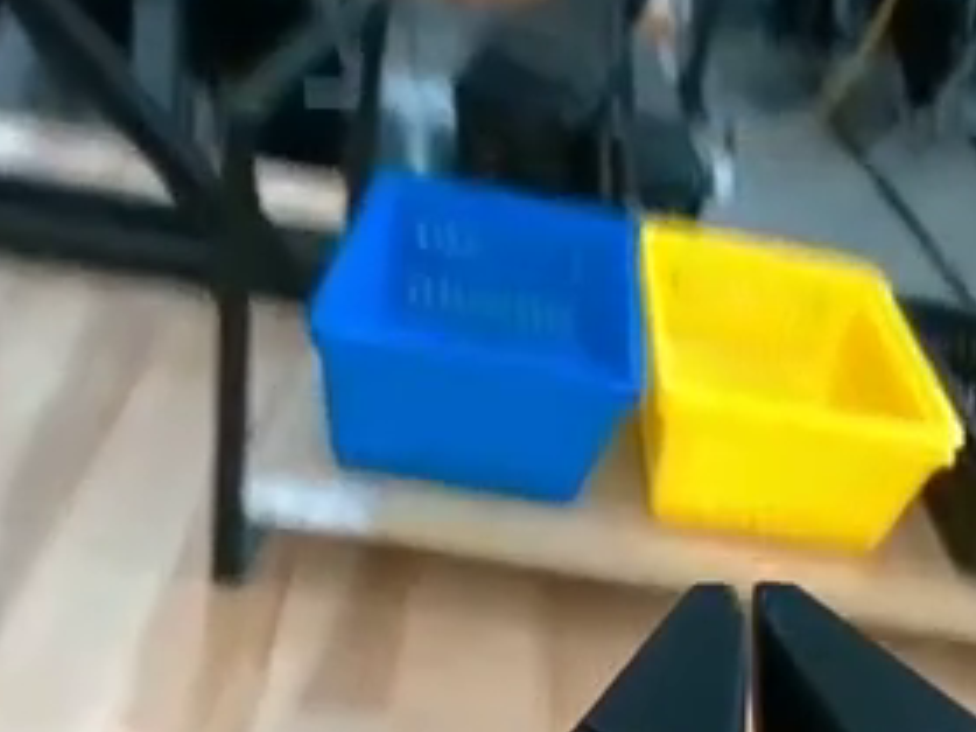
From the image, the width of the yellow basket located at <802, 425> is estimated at 118 millimeters.
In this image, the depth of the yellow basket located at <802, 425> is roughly 397 millimeters.
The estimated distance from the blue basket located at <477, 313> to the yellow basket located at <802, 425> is 187 millimeters.
